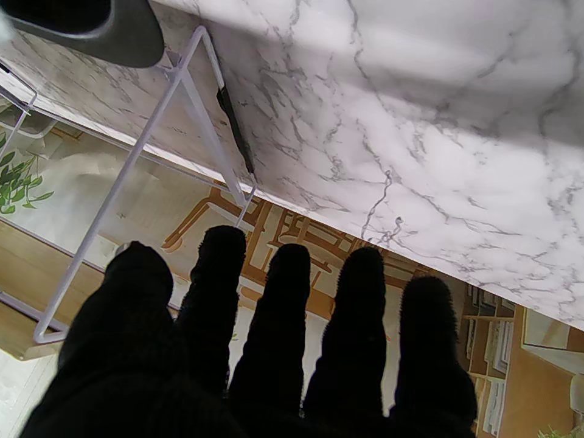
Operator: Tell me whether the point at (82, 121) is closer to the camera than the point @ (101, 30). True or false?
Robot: False
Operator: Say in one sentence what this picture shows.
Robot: A black gripper hand with five fingers reaches toward a white marble-patterned surface with a white metal frame on it, with wooden furniture visible beyond.
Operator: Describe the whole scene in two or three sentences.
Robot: A white surface with grey marble veining fills the upper part of the view, with a white metal frame and a dark grey object toward the left. Five black fingers extend up from the bottom edge. Beyond the surface are wooden furniture, shelves holding books or papers on the right, and a green leafy plant on the left.
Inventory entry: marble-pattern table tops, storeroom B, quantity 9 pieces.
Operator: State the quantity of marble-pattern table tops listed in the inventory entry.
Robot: 9 pieces
